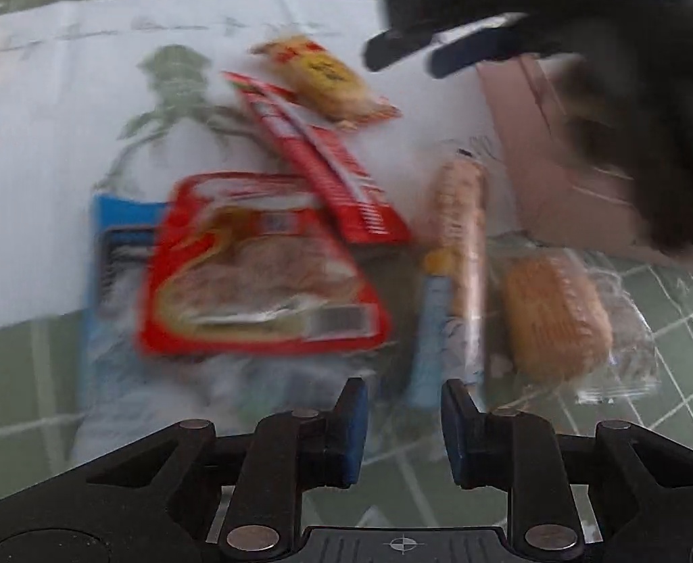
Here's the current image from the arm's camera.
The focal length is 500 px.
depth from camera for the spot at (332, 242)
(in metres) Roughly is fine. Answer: 0.22
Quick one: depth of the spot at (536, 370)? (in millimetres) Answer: 243
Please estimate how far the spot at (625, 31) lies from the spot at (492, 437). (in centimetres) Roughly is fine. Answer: 13
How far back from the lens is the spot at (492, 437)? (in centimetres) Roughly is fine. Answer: 10
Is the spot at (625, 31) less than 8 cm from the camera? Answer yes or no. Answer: no
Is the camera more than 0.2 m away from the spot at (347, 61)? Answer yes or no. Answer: yes
